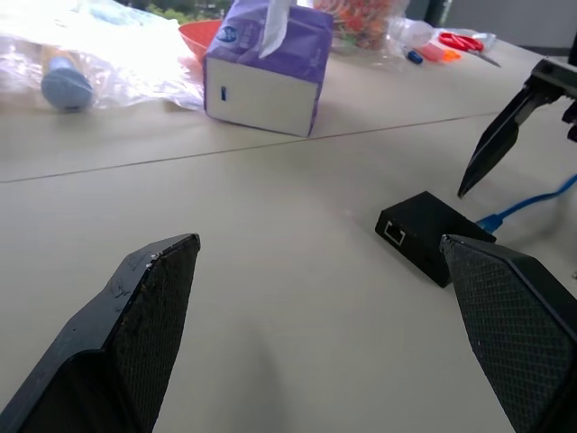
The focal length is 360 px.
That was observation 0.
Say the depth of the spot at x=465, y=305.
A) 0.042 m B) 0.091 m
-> B
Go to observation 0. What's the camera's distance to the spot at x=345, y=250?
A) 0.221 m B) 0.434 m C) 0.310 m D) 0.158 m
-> A
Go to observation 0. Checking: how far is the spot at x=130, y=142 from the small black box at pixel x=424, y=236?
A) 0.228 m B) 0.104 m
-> A
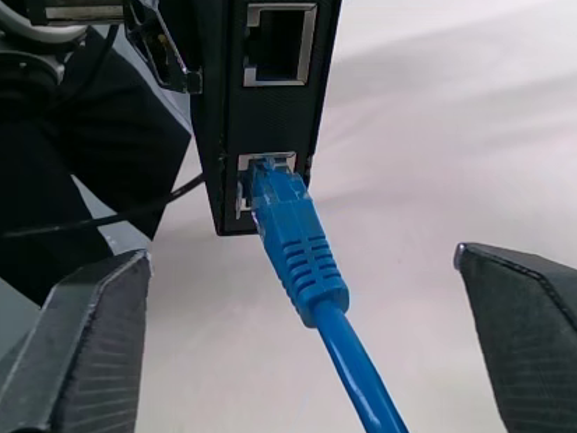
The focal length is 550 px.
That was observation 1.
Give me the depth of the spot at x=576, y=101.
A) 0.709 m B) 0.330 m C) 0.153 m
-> B
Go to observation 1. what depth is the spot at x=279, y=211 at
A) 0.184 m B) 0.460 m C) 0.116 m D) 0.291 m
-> C
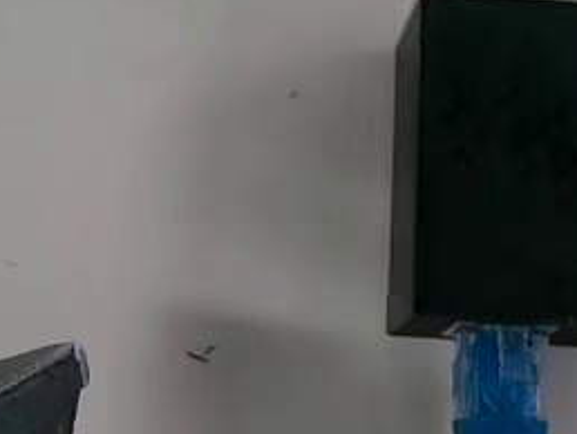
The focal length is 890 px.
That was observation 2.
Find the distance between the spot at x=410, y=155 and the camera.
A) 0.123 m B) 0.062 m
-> A
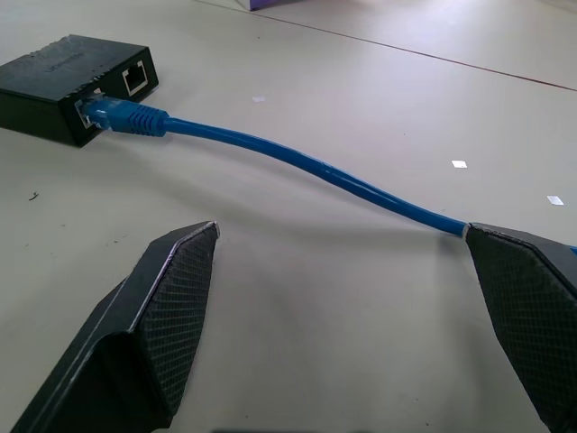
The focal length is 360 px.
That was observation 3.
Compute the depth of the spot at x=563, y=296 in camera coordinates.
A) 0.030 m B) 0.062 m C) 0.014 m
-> B
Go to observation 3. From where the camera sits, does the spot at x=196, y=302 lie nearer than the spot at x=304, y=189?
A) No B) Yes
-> B
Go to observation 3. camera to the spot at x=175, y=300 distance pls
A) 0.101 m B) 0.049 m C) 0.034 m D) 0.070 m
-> D
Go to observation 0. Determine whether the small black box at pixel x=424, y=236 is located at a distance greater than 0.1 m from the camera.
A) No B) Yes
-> B
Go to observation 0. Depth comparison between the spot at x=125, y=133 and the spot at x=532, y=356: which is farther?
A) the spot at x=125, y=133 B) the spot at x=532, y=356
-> A
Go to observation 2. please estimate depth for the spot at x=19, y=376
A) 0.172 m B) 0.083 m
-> B
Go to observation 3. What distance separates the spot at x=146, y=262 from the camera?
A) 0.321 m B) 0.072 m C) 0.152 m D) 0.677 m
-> B
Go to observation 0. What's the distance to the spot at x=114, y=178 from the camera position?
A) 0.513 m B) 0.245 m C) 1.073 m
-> B
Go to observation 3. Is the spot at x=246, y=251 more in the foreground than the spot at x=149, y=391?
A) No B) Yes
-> A
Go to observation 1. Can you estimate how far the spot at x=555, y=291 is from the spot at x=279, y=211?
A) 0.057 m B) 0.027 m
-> A
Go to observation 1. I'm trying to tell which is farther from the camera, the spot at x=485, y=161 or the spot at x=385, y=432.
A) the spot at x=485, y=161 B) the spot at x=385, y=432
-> A
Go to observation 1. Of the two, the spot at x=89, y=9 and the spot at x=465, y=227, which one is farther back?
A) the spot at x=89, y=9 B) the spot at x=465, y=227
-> B
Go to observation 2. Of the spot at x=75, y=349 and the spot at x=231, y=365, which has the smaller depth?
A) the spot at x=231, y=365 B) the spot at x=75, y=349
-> B
